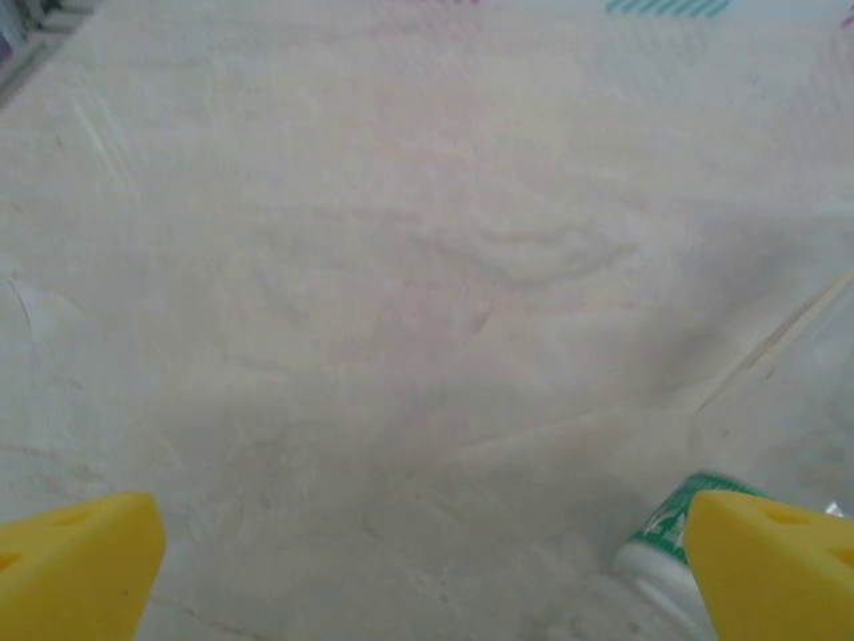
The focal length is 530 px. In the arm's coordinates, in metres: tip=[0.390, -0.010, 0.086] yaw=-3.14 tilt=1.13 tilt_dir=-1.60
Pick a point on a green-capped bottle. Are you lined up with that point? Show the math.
Green-capped bottle: pixel (673, 537)
Going straight down, the gripper lands at: (410, 600)
Error right in the picture ≈ 0.060 m
Error up in the picture ≈ 0.006 m
Picture right, in the arm's axes = (cos(yaw), sin(yaw)) = (cos(-3.14), sin(-3.14)) = (-1.000, -0.002)
Picture up, in the arm's axes = (-sin(yaw), cos(yaw)) = (0.002, -1.000)
Move = error right * picture right + error up * picture up = 0.060 * (-1.000, -0.002) + 0.006 * (0.002, -1.000) = (-0.060, -0.006) m
Target = tip + move = (0.390, -0.010) + (-0.060, -0.006) = (0.330, -0.016) m
Distance to move = sqrt((-0.060)^2 + (-0.006)^2) = 0.060 m
Lined up (within 0.02 m)? 0.060 >= 0.02, so no
